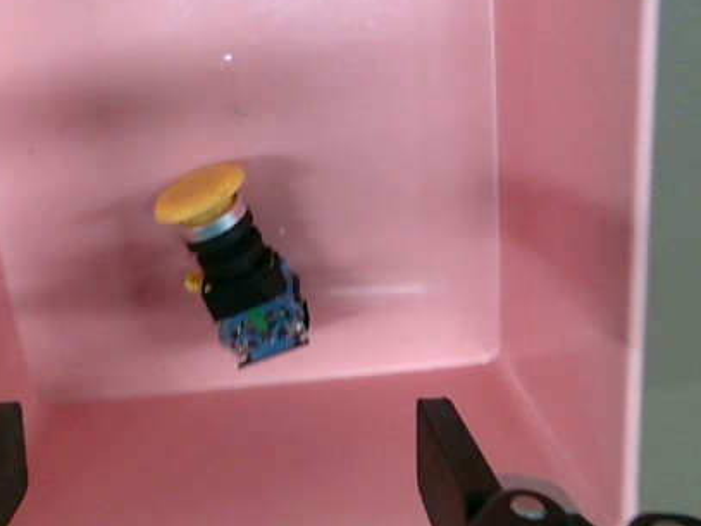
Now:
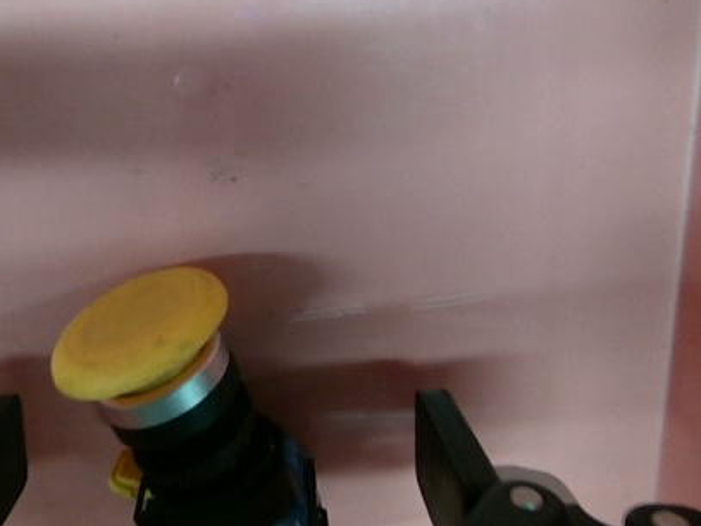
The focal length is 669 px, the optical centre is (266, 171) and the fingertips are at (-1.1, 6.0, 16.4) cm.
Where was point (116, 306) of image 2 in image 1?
[186, 183]
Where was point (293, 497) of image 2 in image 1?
[285, 283]
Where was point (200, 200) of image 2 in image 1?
[228, 127]
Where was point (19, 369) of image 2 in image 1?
[128, 232]
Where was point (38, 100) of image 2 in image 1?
[138, 80]
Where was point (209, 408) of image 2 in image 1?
[238, 231]
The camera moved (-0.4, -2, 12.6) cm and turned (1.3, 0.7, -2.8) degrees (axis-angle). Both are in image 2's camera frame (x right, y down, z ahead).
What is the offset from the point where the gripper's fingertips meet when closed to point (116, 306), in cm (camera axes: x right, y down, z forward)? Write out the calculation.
In image 1: (186, 183)
Lens distortion: small
Corrected for the turn = (186, 183) rotated by (-1.3, -0.7, 2.8) degrees = (177, 194)
Parallax in y = 194 − 306 = -112 px
Pixels from centre = 194 − 171 = 23 px
Depth = (focal length × move down − pixels from centre × move ahead) / parallax = (669 × (-2) − 23 × 12.6) / (-112) = (-1338 − 289.8) / (-112) = -1627.8 / (-112) = 14.5 cm
Right of the camera = (x − centre x) × depth / focal length = (116 − 266) × 14.5 / 669 = -3.3 cm
Down from the camera = (y − centre y) × depth / focal length = (306 − 171) × 14.5 / 669 = 2.9 cm
From the fingertips = (right, down, depth) − fingertips = (-3.3, 2.9, 14.5) − (-1.1, 6.0, 16.4) = (-2.2, -3.1, -1.9) cm
Between the fingers? no
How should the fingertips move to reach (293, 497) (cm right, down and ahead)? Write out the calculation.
In image 1: (285, 283)
Lens distortion: small
Corrected for the turn = (285, 283) rotated by (-1.3, -0.7, 2.8) degrees = (271, 299)
Parallax in y = 299 − 497 = -198 px
Pixels from centre = 299 − 171 = 128 px
Depth = (focal length × move down − pixels from centre × move ahead) / parallax = (669 × (-2) − 128 × 12.6) / (-198) = (-1338 − 1612.8) / (-198) = -2950.8 / (-198) = 14.9 cm
Right of the camera = (x − centre x) × depth / focal length = (293 − 266) × 14.9 / 669 = 0.6 cm
Down from the camera = (y − centre y) × depth / focal length = (497 − 171) × 14.9 / 669 = 7.3 cm
From the fingertips = (right, down, depth) − fingertips = (0.6, 7.3, 14.9) − (-1.1, 6.0, 16.4) = (1.7, 1.3, -1.5) cm
Between the fingers? maybe
